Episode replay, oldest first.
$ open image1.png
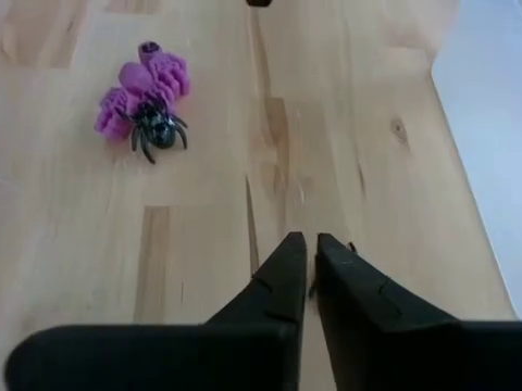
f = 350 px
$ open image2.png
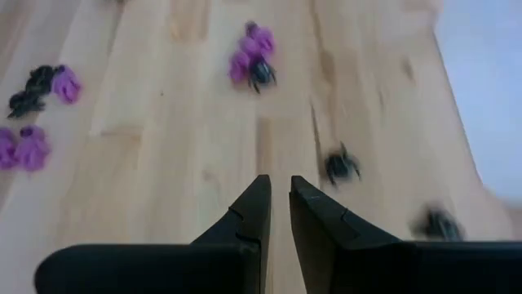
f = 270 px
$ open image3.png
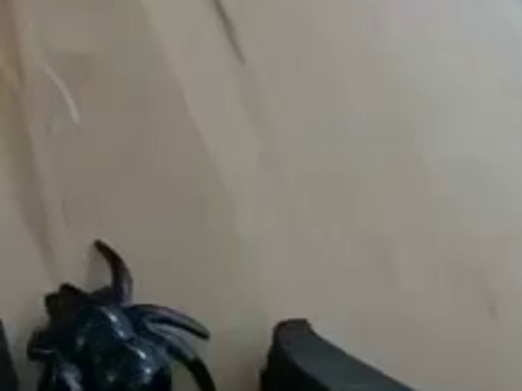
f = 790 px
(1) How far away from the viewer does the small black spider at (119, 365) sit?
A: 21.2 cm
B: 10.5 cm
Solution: B
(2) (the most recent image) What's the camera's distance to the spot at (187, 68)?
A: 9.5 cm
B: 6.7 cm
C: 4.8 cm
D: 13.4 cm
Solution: D
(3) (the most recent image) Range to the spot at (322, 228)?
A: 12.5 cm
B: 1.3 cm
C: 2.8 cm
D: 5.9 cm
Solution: A
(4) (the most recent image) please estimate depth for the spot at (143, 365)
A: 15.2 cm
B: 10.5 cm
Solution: B
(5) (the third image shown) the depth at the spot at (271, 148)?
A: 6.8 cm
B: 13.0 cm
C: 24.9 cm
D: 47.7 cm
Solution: B
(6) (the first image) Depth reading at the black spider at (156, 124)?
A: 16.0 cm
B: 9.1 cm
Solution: A
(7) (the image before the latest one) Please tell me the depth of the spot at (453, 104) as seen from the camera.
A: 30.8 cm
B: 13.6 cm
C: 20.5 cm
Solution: C
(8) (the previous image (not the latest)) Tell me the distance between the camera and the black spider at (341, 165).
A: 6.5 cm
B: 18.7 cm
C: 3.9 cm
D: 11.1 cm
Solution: B
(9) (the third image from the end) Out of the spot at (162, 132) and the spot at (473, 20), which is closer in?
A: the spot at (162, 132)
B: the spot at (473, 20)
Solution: A
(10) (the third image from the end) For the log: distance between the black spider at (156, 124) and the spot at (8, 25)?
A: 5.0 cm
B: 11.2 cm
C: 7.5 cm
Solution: B
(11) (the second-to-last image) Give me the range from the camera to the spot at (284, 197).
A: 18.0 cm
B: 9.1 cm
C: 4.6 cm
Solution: A
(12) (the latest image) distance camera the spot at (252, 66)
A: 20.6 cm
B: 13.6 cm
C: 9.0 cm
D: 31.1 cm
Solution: B
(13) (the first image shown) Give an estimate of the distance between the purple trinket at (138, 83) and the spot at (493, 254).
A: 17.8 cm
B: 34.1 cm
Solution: A
